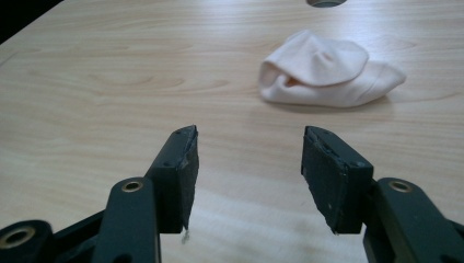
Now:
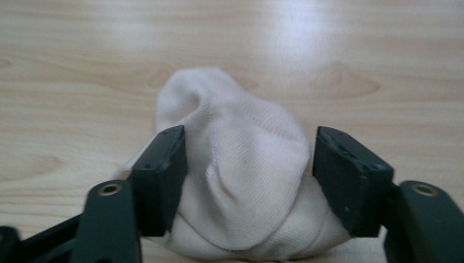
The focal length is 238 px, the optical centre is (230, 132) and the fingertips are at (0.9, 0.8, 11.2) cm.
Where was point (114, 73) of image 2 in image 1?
[250, 46]
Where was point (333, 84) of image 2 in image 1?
[383, 45]
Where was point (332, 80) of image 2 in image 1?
[383, 43]
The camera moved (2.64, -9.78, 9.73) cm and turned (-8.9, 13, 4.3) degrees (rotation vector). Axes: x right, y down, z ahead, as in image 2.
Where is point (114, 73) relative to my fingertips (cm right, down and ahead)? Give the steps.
Same point in image 1: (250, 46)
Lens distortion: small
With the camera's turn undone = (250, 46) rotated by (8.9, -13, -4.3) degrees = (187, 1)
Shift in x = 187 - 114 = 73 px
Pixels from centre = 187 - 230 = -43 px
Depth = (focal length * move right - pixels from centre * move ahead) / shift = (238 * 2.64 - (-43) * 9.73) / 73 = (628.32 - (-418.39)) / 73 = 1046.71 / 73 = 14.3 cm
Right of the camera = (x - centre x) * depth / focal length = (114 - 230) * 14.3 / 238 = -7.0 cm
Down from the camera = (y - centre y) * depth / focal length = (73 - 132) * 14.3 / 238 = -3.5 cm
Offset = (right, down, depth) - fingertips = (-7.0, -3.5, 14.3) - (0.9, 0.8, 11.2) = (-7.9, -4.3, 3.1) cm
Would the fingertips close on that exact spot? no
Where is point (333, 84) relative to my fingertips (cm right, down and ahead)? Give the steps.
Same point in image 1: (383, 45)
Lens distortion: small
With the camera's turn undone = (383, 45) rotated by (8.9, -13, -4.3) degrees = (315, 3)
Shift in y = 3 - 84 = -81 px
Pixels from centre = 3 - 132 = -129 px
Depth = (focal length * move down - pixels from centre * move ahead) / shift = (238 * (-9.78) - (-129) * 9.73) / (-81) = (-2327.64 - (-1255.17)) / (-81) = -1072.47 / (-81) = 13.2 cm
Right of the camera = (x - centre x) * depth / focal length = (333 - 230) * 13.2 / 238 = 5.7 cm
Down from the camera = (y - centre y) * depth / focal length = (84 - 132) * 13.2 / 238 = -2.7 cm
Offset = (right, down, depth) - fingertips = (5.7, -2.7, 13.2) - (0.9, 0.8, 11.2) = (4.8, -3.5, 2.0) cm
Would the fingertips close on that exact spot? no
